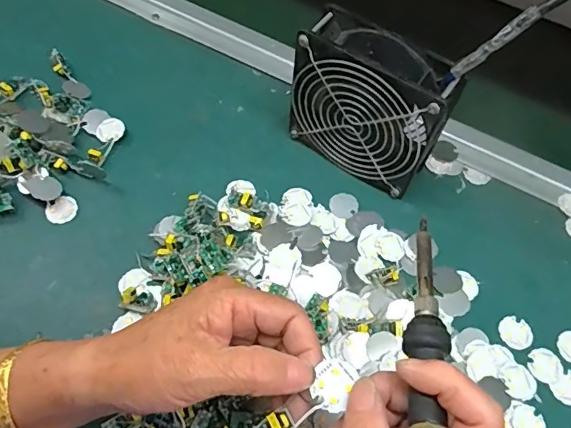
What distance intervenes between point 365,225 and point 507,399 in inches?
6.34

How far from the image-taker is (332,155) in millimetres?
418

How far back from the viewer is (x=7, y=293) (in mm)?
357

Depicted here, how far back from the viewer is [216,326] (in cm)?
24.0

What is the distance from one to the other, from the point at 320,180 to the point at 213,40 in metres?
0.204

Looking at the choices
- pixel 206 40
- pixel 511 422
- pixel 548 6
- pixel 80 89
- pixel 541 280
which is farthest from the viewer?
pixel 206 40

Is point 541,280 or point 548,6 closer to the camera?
point 548,6

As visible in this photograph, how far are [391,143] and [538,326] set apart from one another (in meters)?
0.178

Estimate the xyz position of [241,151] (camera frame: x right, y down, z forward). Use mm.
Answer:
(-40, -56, 430)

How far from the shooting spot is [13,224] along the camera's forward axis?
15.15 inches

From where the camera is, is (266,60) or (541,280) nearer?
(541,280)

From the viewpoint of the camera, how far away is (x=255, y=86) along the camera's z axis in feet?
1.548

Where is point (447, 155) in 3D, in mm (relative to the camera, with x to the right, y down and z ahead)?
(148, -54, 436)

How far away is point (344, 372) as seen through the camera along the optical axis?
0.764 feet

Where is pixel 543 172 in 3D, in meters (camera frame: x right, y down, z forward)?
(0.233, -0.038, 0.431)

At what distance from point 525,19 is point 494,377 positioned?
0.238 metres

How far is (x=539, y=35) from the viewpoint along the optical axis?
0.513 metres

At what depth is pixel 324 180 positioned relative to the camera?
416 mm

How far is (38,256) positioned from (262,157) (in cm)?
19.9

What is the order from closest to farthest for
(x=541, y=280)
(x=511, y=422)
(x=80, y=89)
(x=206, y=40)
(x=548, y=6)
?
1. (x=548, y=6)
2. (x=511, y=422)
3. (x=541, y=280)
4. (x=80, y=89)
5. (x=206, y=40)

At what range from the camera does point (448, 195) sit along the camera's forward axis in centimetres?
41.8

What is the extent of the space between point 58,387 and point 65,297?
13.6 centimetres

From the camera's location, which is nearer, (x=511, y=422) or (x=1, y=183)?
(x=511, y=422)
